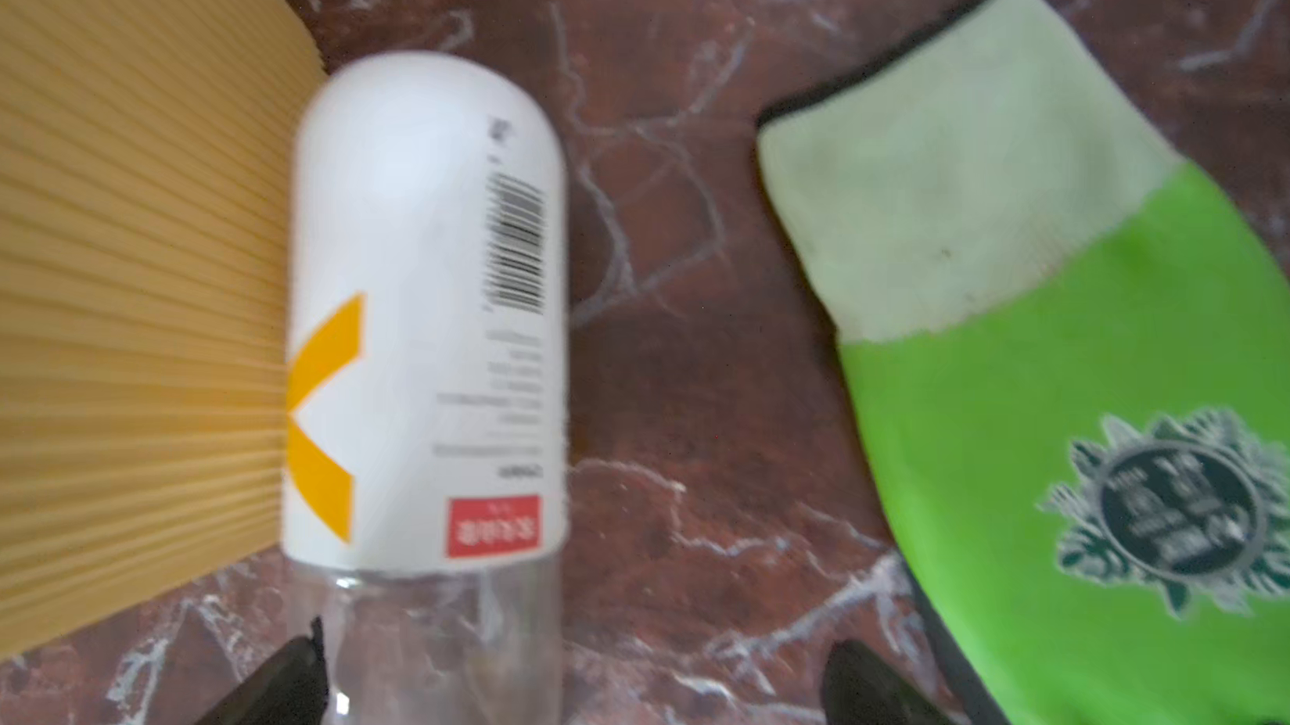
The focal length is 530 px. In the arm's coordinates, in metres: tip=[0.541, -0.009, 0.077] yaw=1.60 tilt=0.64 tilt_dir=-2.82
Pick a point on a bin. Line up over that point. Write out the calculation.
Bin: at (40, 237)
Spot straight below the gripper: (606, 576)
Error right in the image: about -0.073 m
Error up in the image: about 0.066 m
Image right, in the arm's axes = (cos(yaw), sin(yaw)) = (cos(1.60), sin(1.60)) = (-0.029, 1.000)
Image up, in the arm's axes = (-sin(yaw), cos(yaw)) = (-1.000, -0.029)
Move = error right * image right + error up * image up = -0.073 * (-0.029, 1.000) + 0.066 * (-1.000, -0.029) = (-0.064, -0.075) m
New position = tip + move = (0.541, -0.009) + (-0.064, -0.075) = (0.477, -0.084) m
Distance to move = sqrt((-0.064)^2 + (-0.075)^2) = 0.099 m
Lined up before the move (within 0.02 m)? 0.099 >= 0.02, so no
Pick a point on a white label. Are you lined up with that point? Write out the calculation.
White label: at (425, 311)
Spot straight below the gripper: (606, 576)
Error right in the image: about -0.026 m
Error up in the image: about 0.061 m
Image right, in the arm's axes = (cos(yaw), sin(yaw)) = (cos(1.60), sin(1.60)) = (-0.029, 1.000)
Image up, in the arm's axes = (-sin(yaw), cos(yaw)) = (-1.000, -0.029)
Move = error right * image right + error up * image up = -0.026 * (-0.029, 1.000) + 0.061 * (-1.000, -0.029) = (-0.060, -0.028) m
New position = tip + move = (0.541, -0.009) + (-0.060, -0.028) = (0.481, -0.037) m
Distance to move = sqrt((-0.060)^2 + (-0.028)^2) = 0.066 m
Lined up (within 0.02 m)? 0.066 >= 0.02, so no
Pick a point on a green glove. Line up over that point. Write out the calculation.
Green glove: at (1054, 391)
Spot straight below the gripper: (606, 576)
Error right in the image: about 0.110 m
Error up in the image: about 0.048 m
Image right, in the arm's axes = (cos(yaw), sin(yaw)) = (cos(1.60), sin(1.60)) = (-0.029, 1.000)
Image up, in the arm's axes = (-sin(yaw), cos(yaw)) = (-1.000, -0.029)
Move = error right * image right + error up * image up = 0.110 * (-0.029, 1.000) + 0.048 * (-1.000, -0.029) = (-0.051, 0.109) m
New position = tip + move = (0.541, -0.009) + (-0.051, 0.109) = (0.490, 0.100) m
Distance to move = sqrt((-0.051)^2 + 0.109^2) = 0.120 m
Lined up before the move (within 0.02 m)? 0.120 >= 0.02, so no
